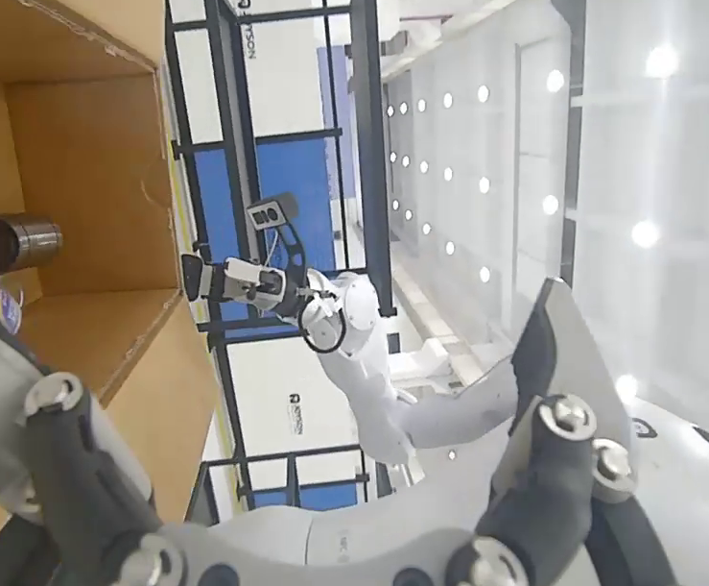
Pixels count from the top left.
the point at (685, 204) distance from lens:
4136 millimeters
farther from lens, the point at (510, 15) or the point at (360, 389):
the point at (510, 15)
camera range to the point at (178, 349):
406 millimeters
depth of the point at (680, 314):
4412 millimeters
